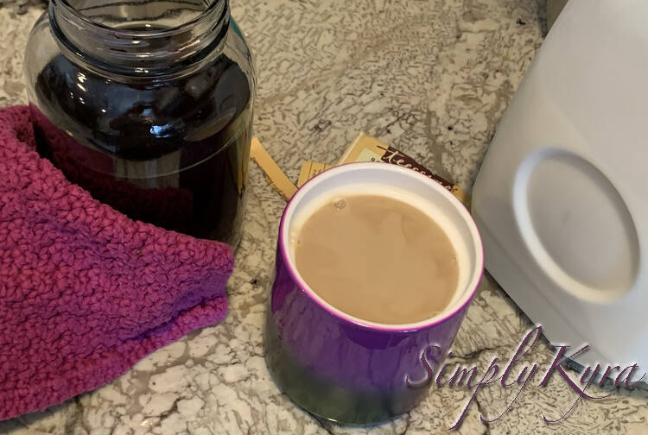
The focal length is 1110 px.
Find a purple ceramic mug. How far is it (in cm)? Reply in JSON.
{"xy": [347, 342], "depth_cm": 43.6}
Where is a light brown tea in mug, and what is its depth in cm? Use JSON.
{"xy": [377, 260], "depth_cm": 45.9}
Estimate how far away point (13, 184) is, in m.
0.44
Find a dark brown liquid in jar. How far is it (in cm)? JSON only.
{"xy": [152, 142], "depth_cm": 45.1}
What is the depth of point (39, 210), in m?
0.44
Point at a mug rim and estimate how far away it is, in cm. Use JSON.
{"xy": [368, 323], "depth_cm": 42.5}
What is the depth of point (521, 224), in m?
0.51
